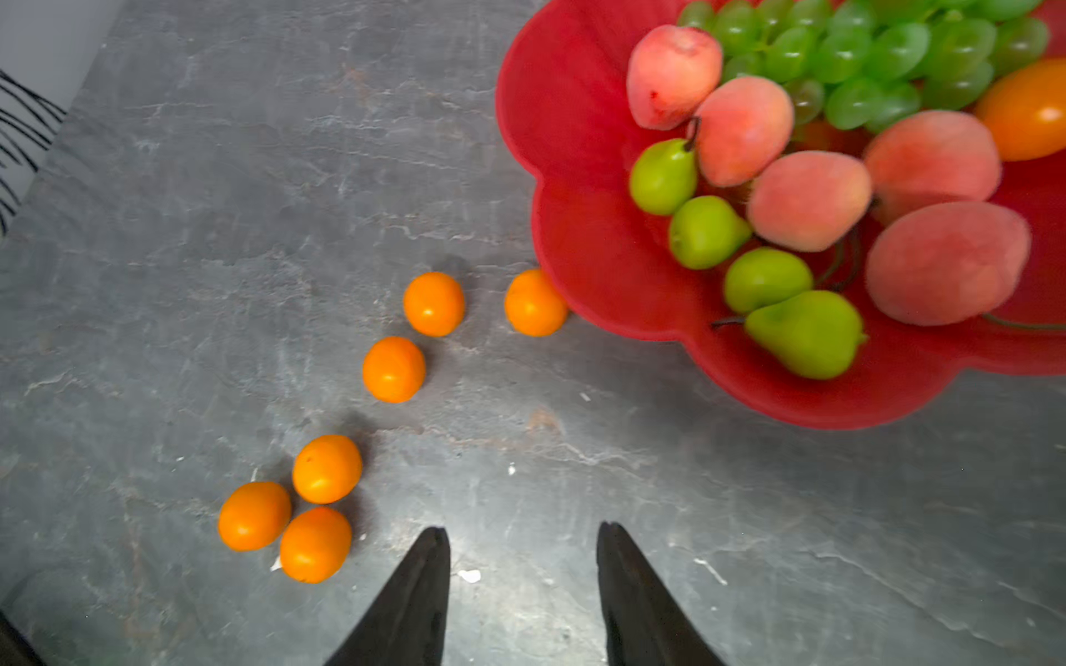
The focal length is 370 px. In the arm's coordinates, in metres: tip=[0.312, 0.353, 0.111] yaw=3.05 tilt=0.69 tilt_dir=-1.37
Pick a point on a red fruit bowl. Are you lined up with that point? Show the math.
Red fruit bowl: pixel (575, 140)
Going straight down, the gripper lands at: (569, 479)
Offset right in the image: about 0.009 m
Offset up in the image: about 0.156 m
Image right, in the arm's axes = (cos(yaw), sin(yaw)) = (cos(3.05), sin(3.05)) = (-0.996, 0.091)
Image up, in the arm's axes = (-sin(yaw), cos(yaw)) = (-0.091, -0.996)
Move = offset right * image right + offset up * image up = 0.009 * (-0.996, 0.091) + 0.156 * (-0.091, -0.996) = (-0.023, -0.155) m
Goal = tip + move = (0.312, 0.353) + (-0.023, -0.155) = (0.289, 0.198) m
Length of the move = sqrt((-0.023)^2 + (-0.155)^2) = 0.157 m
Lined up (within 0.02 m)? 0.157 >= 0.02, so no
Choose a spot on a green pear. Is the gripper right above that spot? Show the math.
Green pear: pixel (808, 329)
Going straight down, the gripper lands at: (569, 479)
Offset right in the image: about 0.092 m
Offset up in the image: about 0.059 m
Image right, in the arm's axes = (cos(yaw), sin(yaw)) = (cos(3.05), sin(3.05)) = (-0.996, 0.091)
Image up, in the arm's axes = (-sin(yaw), cos(yaw)) = (-0.091, -0.996)
Move = offset right * image right + offset up * image up = 0.092 * (-0.996, 0.091) + 0.059 * (-0.091, -0.996) = (-0.097, -0.050) m
Goal = tip + move = (0.312, 0.353) + (-0.097, -0.050) = (0.215, 0.303) m
Length of the move = sqrt((-0.097)^2 + (-0.050)^2) = 0.109 m
Lined up (within 0.02 m)? 0.109 >= 0.02, so no
